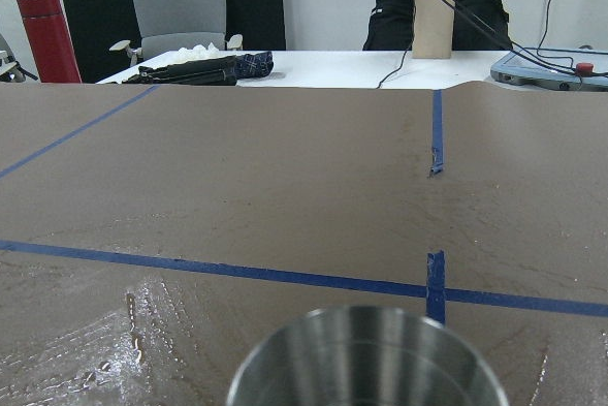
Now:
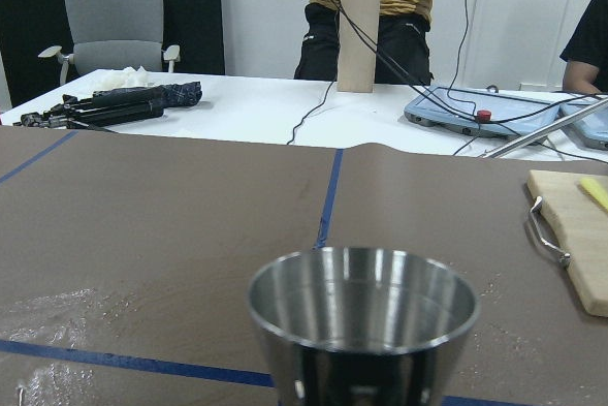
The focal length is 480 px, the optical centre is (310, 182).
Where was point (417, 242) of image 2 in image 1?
[551, 164]
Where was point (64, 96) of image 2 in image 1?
[140, 67]
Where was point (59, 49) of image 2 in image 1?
[128, 43]
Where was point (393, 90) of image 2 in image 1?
[474, 55]
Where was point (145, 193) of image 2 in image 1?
[235, 131]
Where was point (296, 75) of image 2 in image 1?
[366, 49]
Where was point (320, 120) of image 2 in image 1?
[398, 83]
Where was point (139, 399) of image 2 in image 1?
[262, 305]
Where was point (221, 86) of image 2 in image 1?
[291, 59]
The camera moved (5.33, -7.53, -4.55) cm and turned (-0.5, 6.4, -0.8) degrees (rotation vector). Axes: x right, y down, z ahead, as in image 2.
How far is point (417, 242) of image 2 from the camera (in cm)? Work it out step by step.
Same point in image 1: (551, 164)
Lens distortion: small
With the camera's turn undone = (551, 164) rotated by (0.5, -6.4, 0.8) degrees = (487, 164)
Disparity in y = 164 - 242 = -78 px
Pixels from centre = 164 - 182 = -18 px
Depth = (focal length * move down - pixels from centre * move ahead) / disparity = (480 * (-7.53) - (-18) * (-4.55)) / (-78) = (-3614.4 - 81.9) / (-78) = -3696.3 / (-78) = 47.4 cm
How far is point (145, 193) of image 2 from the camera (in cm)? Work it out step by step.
Same point in image 1: (235, 131)
Lens distortion: small
With the camera's turn undone = (235, 131) rotated by (0.5, -6.4, 0.8) degrees = (180, 124)
Disparity in y = 124 - 193 = -69 px
Pixels from centre = 124 - 182 = -58 px
Depth = (focal length * move down - pixels from centre * move ahead) / disparity = (480 * (-7.53) - (-58) * (-4.55)) / (-69) = (-3614.4 - 263.9) / (-69) = -3878.3 / (-69) = 56.2 cm
